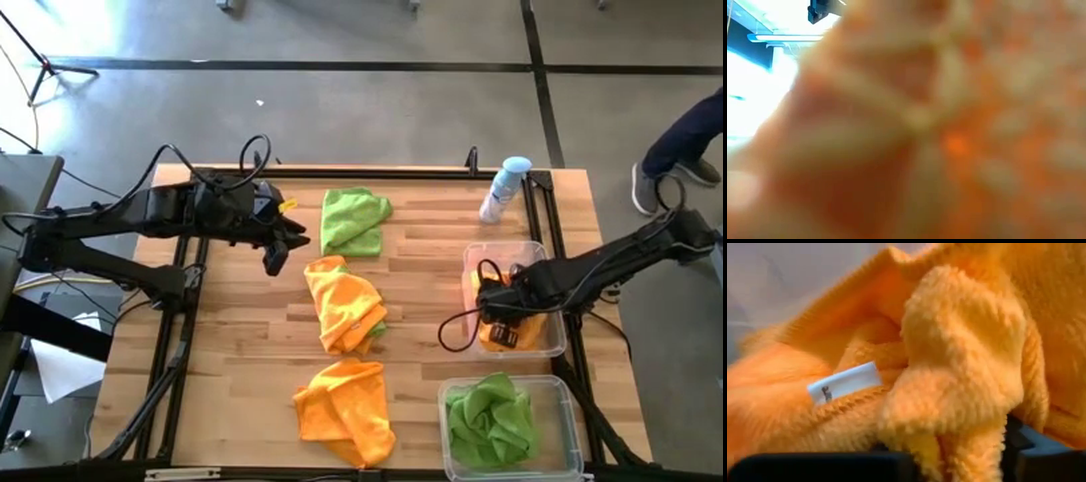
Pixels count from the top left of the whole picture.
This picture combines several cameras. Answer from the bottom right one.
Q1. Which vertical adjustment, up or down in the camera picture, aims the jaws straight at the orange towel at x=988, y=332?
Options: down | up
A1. up

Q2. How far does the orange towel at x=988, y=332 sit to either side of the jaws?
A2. right by 0.006 m

